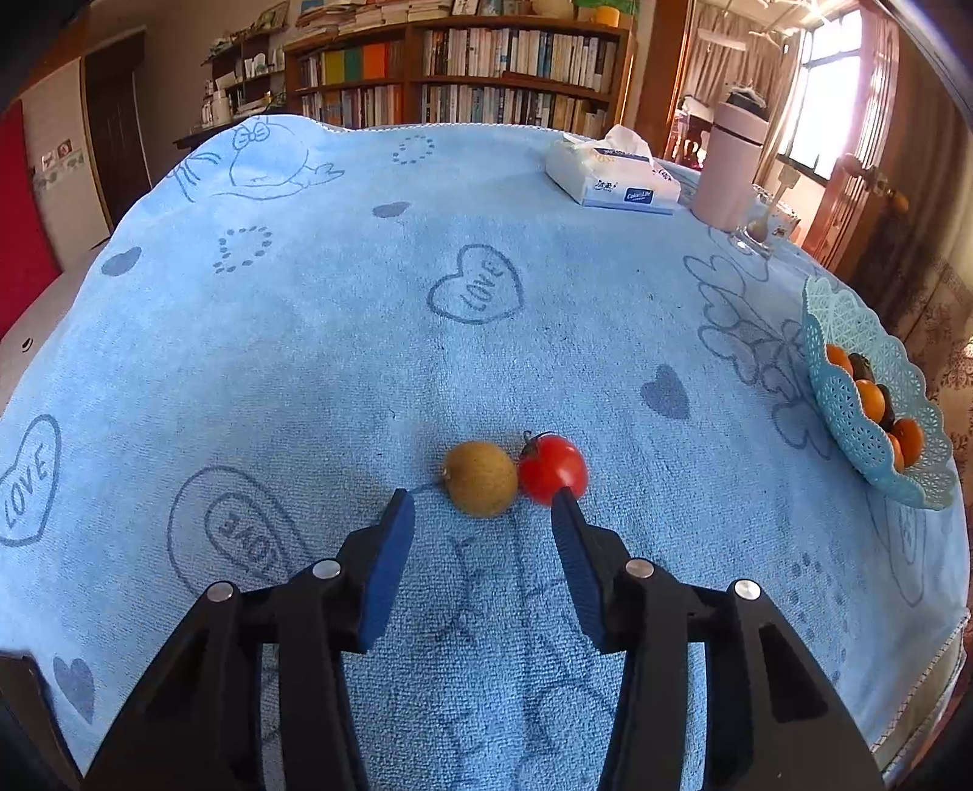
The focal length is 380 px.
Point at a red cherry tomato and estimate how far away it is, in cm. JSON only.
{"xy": [548, 465], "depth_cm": 13.0}
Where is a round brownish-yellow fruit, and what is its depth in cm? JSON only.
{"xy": [478, 471], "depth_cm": 12.6}
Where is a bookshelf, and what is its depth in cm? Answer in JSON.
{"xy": [407, 89], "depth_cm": 112.1}
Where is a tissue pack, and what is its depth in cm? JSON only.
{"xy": [602, 174], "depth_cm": 29.4}
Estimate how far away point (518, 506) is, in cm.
14.0
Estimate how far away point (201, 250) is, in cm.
20.7
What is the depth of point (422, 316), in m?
0.200
